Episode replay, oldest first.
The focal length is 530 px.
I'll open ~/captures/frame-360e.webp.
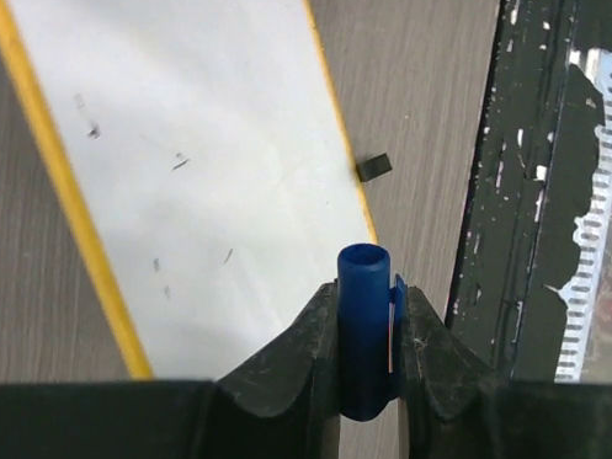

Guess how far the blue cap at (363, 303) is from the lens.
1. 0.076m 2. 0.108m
2
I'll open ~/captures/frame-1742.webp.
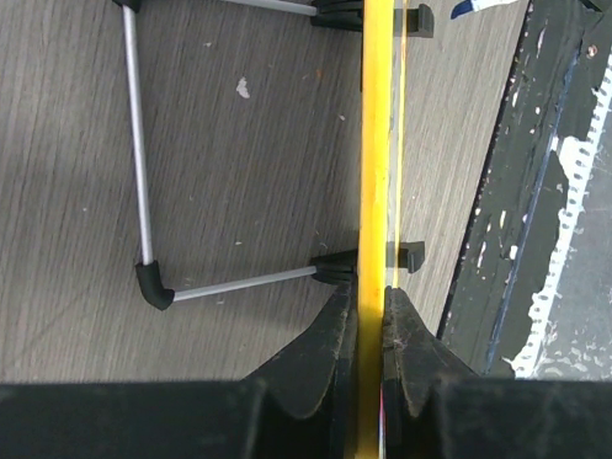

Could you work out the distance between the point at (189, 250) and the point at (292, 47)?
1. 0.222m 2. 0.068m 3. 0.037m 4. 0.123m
4
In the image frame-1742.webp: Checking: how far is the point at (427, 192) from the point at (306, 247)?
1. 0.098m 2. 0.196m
1
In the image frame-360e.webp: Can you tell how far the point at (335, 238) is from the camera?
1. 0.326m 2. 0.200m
1
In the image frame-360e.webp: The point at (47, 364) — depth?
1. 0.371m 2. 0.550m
1
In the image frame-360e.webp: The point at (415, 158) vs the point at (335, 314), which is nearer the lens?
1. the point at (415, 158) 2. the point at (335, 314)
2
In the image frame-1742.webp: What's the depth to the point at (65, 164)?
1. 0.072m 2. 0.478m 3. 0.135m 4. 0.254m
4
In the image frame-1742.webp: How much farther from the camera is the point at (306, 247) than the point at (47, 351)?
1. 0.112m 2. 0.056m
2
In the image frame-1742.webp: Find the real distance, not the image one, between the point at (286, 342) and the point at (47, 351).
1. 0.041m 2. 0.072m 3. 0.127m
3
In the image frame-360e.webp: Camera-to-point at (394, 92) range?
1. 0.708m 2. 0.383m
2
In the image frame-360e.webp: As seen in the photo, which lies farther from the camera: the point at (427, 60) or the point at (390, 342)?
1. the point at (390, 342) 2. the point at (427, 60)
2
